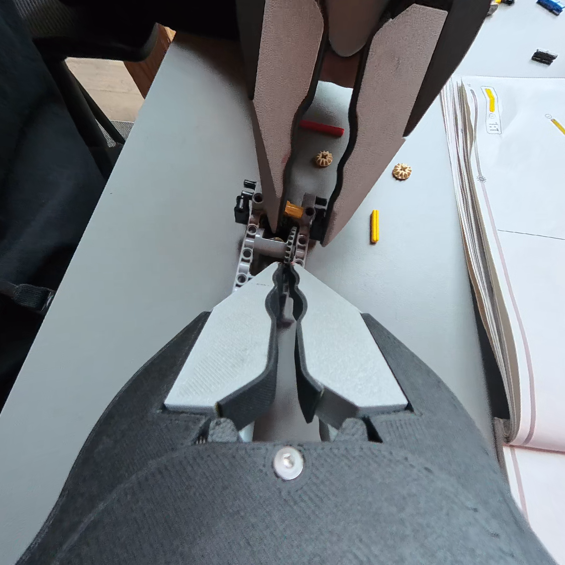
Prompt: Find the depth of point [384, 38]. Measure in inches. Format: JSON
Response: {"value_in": 4.0}

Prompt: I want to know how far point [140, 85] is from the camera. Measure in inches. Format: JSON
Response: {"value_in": 34.9}

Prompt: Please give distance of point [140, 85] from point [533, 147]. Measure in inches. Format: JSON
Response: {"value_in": 44.2}

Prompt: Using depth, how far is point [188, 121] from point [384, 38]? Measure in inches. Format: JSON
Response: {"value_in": 6.5}

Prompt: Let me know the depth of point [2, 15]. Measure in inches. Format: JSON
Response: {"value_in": 7.3}

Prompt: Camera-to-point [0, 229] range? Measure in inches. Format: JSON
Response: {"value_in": 7.2}

